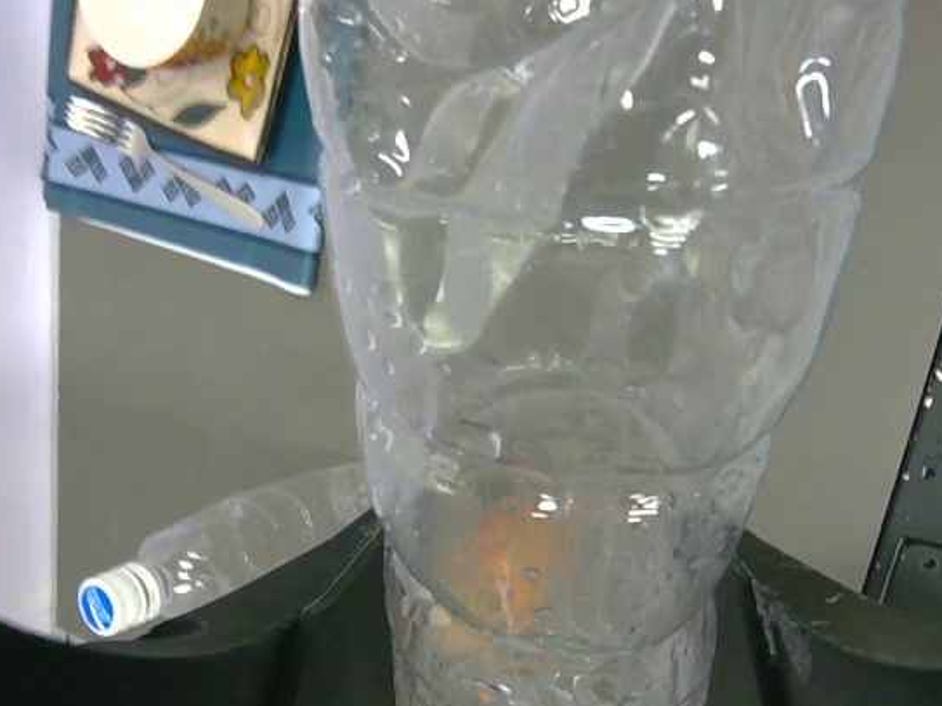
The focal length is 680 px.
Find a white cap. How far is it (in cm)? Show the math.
Position in the image: (120, 599)
Edges: (110, 571), (131, 626)
Apparent size = sqrt((131 - 110)**2 + (626 - 571)**2) = 59 px
Physical size ~ 3.0 cm
Distance from the camera = focal length * physical size / apparent size = 680 * 3.0 / 59 = 34.6 cm
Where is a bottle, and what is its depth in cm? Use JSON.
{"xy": [235, 542], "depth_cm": 39.2}
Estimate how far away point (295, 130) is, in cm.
48.8
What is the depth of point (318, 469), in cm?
50.2
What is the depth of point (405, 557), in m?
0.11
